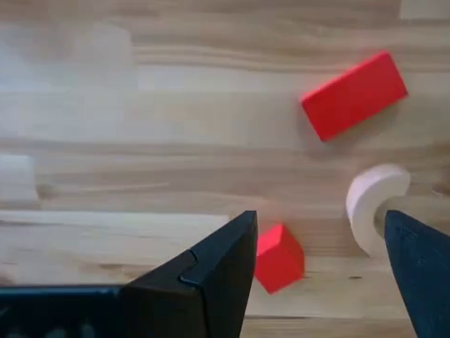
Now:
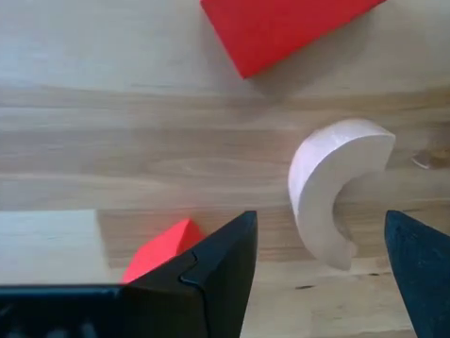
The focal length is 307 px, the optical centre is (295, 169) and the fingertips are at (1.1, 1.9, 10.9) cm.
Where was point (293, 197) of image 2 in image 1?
[349, 212]
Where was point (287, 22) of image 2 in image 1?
[348, 110]
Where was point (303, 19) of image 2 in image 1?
[357, 108]
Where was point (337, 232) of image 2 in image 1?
[380, 236]
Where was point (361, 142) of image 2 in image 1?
[390, 178]
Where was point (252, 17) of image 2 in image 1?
[328, 108]
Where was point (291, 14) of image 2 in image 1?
[351, 106]
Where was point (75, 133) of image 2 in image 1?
[215, 169]
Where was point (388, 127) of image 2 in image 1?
[410, 169]
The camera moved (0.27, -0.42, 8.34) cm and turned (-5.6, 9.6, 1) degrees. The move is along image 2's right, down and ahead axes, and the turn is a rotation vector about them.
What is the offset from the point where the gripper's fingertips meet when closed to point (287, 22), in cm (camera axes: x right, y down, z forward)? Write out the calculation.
Same point in image 1: (348, 110)
Lens distortion: small
Without the rotation = (348, 110) rotated by (5.6, -9.6, -1) degrees = (295, 79)
Parallax in y = 79 - 22 = 57 px
Pixels from centre = 79 - 169 = -90 px
Depth = (focal length × move down - pixels from centre × move ahead) / parallax = (307 × (-0.42) - (-90) × 8.34) / 57 = (-128.94 - (-750.6)) / 57 = 621.66 / 57 = 10.9 cm
Right of the camera = (x - centre x) × depth / focal length = (287 - 295) × 10.9 / 307 = -0.3 cm
Down from the camera = (y - centre y) × depth / focal length = (22 - 169) × 10.9 / 307 = -5.2 cm
Offset = (right, down, depth) - fingertips = (-0.3, -5.2, 10.9) - (1.1, 1.9, 10.9) = (-1.4, -7.1, 0.0) cm
Between the fingers? no
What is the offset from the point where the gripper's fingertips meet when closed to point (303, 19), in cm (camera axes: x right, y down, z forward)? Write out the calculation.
Same point in image 1: (357, 108)
Lens distortion: small
Without the rotation = (357, 108) rotated by (5.6, -9.6, -1) degrees = (304, 77)
Parallax in y = 77 - 19 = 58 px
Pixels from centre = 77 - 169 = -92 px
Depth = (focal length × move down - pixels from centre × move ahead) / parallax = (307 × (-0.42) - (-92) × 8.34) / 58 = (-128.94 - (-767.28)) / 58 = 638.34 / 58 = 11.0 cm
Right of the camera = (x - centre x) × depth / focal length = (303 - 295) × 11.0 / 307 = 0.3 cm
Down from the camera = (y - centre y) × depth / focal length = (19 - 169) × 11.0 / 307 = -5.4 cm
Offset = (right, down, depth) - fingertips = (0.3, -5.4, 11.0) - (1.1, 1.9, 10.9) = (-0.8, -7.3, 0.1) cm
Between the fingers? no
